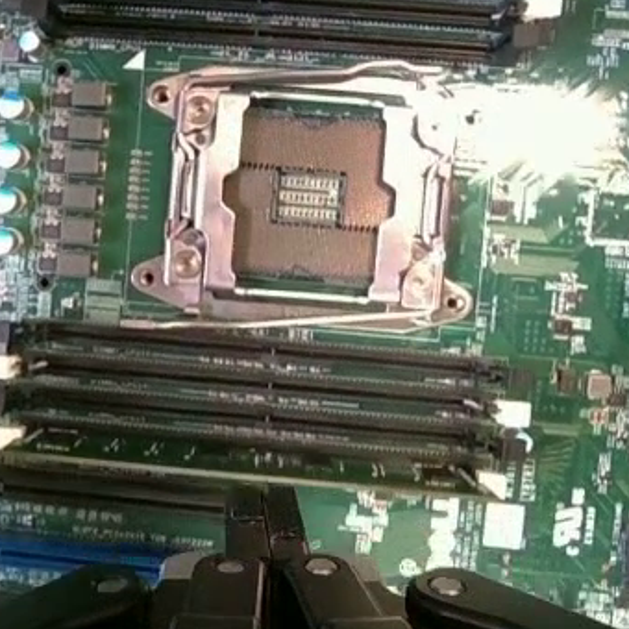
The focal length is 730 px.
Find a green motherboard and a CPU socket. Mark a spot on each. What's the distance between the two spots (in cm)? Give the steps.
Green motherboard: at (602, 178), depth ≈ 21.4 cm
CPU socket: at (309, 198), depth ≈ 21.9 cm
Offset in the image plane ≈ 8.6 cm
Depth offset = 21.9 − 21.4 = 0.5 cm
Total distance = √(offset in the image plane² + depth offset²) = √(8.6² + 0.5²) = 8.6 cm
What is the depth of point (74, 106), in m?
0.223
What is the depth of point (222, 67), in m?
0.221
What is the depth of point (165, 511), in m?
0.223
